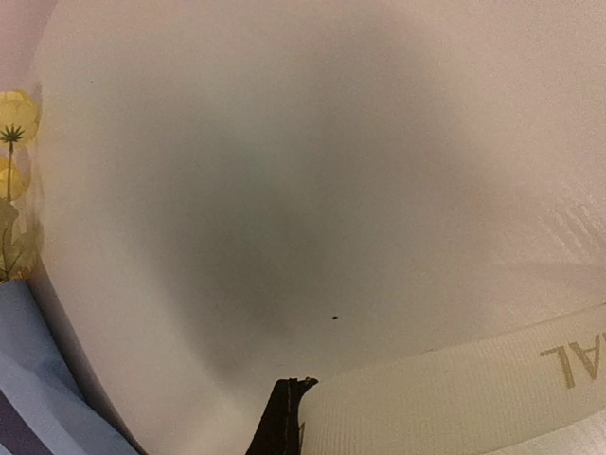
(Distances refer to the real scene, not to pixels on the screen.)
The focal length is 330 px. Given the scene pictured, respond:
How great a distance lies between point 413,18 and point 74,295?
0.239m

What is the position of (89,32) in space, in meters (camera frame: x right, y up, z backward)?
(-0.136, 0.128, -0.158)

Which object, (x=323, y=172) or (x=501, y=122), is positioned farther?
(x=323, y=172)

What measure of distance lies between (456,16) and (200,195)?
10.8cm

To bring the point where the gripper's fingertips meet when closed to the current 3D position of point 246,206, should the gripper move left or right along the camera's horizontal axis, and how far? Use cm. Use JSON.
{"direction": "left", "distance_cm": 1.9}

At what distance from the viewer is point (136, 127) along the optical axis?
13.7 centimetres

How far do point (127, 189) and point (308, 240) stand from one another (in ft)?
0.319

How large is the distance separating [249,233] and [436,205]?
0.204 ft

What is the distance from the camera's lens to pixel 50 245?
0.646 feet

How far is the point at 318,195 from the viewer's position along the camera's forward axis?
0.100 meters

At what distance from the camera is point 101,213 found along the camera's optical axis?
0.512 feet

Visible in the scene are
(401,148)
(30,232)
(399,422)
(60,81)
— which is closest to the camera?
(399,422)

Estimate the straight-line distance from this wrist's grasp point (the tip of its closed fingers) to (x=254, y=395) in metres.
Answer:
0.036

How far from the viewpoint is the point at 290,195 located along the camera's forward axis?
0.104 metres

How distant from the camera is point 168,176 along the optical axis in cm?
12.8

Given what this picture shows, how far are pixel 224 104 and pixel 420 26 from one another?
7.3 centimetres

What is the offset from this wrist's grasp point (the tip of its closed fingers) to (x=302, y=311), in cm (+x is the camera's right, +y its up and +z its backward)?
(0.0, 2.4, -1.2)

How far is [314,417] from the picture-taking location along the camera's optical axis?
70 mm

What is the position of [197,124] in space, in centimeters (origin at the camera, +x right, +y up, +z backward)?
(-3.8, 4.0, -11.9)

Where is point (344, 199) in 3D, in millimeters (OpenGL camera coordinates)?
(14, 8, -96)

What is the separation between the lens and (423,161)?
0.084 metres

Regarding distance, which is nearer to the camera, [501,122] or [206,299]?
[501,122]

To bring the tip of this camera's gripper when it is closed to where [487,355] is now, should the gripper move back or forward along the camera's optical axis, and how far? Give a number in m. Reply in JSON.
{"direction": "back", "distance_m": 0.018}

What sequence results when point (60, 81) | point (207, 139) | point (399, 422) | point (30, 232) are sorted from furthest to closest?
point (30, 232)
point (60, 81)
point (207, 139)
point (399, 422)

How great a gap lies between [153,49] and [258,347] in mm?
140

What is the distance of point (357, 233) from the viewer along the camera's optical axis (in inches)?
3.75

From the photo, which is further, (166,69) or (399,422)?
(166,69)
